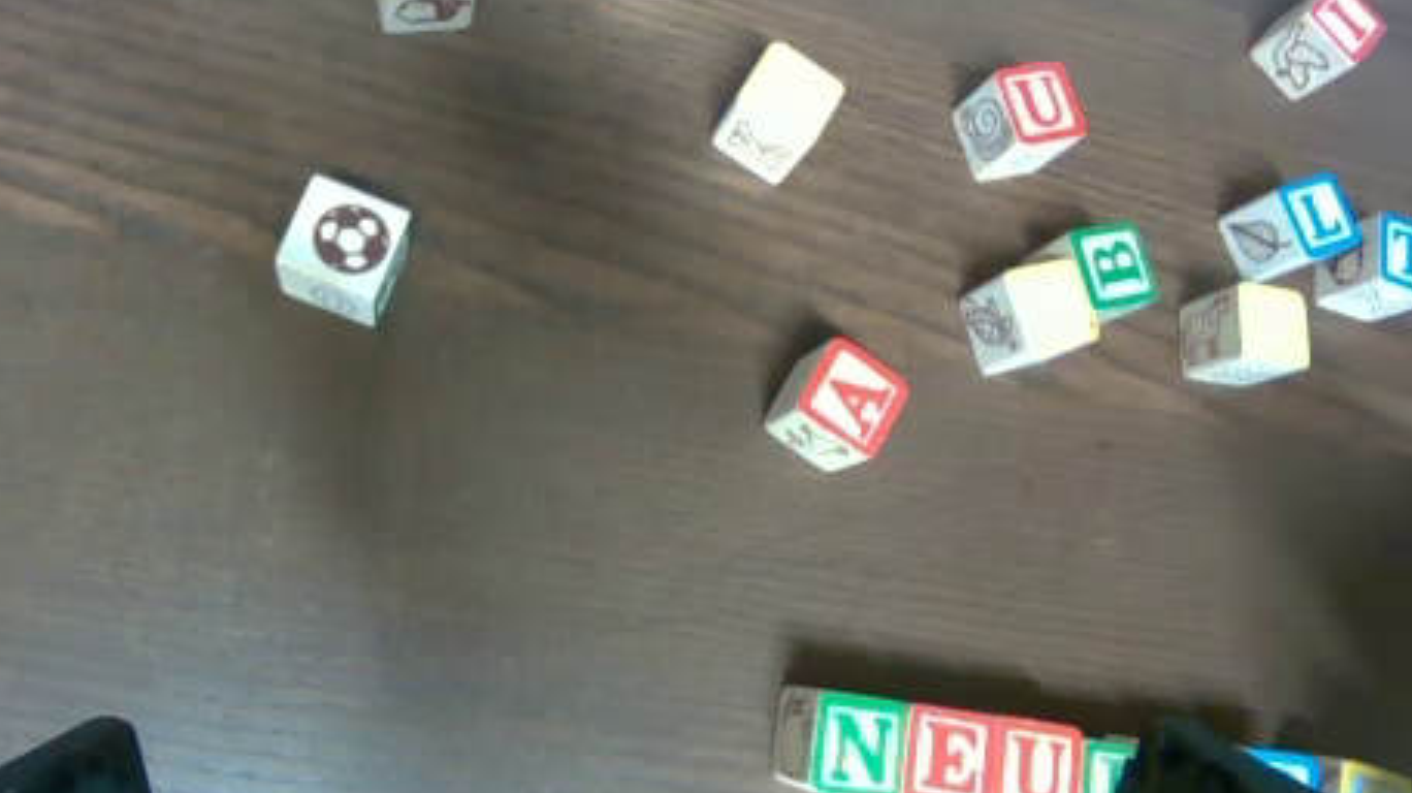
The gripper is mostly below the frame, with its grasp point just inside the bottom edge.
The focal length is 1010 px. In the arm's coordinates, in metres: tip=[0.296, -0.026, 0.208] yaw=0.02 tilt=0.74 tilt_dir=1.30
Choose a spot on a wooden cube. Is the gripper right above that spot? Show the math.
Wooden cube: pixel (1023, 116)
Where the gripper would land: (436, 703)
Gap right in the image ≈ 0.192 m
Gap up in the image ≈ 0.202 m
Image right, in the arm's axes = (cos(yaw), sin(yaw)) = (cos(0.02), sin(0.02)) = (1.000, 0.020)
Image up, in the arm's axes = (-sin(yaw), cos(yaw)) = (-0.020, 1.000)
Move = gap right × image right + gap up × image up = 0.192 × (1.000, 0.020) + 0.202 × (-0.020, 1.000) = (0.188, 0.206) m
Goal = tip + move = (0.296, -0.026) + (0.188, 0.206) = (0.484, 0.180) m
Length of the move = √(0.188² + 0.206²) = 0.279 m
Lined up (within 0.02 m)? 0.279 ≥ 0.02, so no
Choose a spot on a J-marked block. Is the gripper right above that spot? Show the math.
J-marked block: pixel (837, 407)
Where the gripper would land: (436, 703)
Gap right in the image ≈ 0.117 m
Gap up in the image ≈ 0.091 m
Image right, in the arm's axes = (cos(yaw), sin(yaw)) = (cos(0.02), sin(0.02)) = (1.000, 0.020)
Image up, in the arm's axes = (-sin(yaw), cos(yaw)) = (-0.020, 1.000)
Move = gap right × image right + gap up × image up = 0.117 × (1.000, 0.020) + 0.091 × (-0.020, 1.000) = (0.115, 0.093) m
Goal = tip + move = (0.296, -0.026) + (0.115, 0.093) = (0.411, 0.067) m
Length of the move = √(0.115² + 0.093²) = 0.148 m
Lined up (within 0.02 m)? 0.148 ≥ 0.02, so no
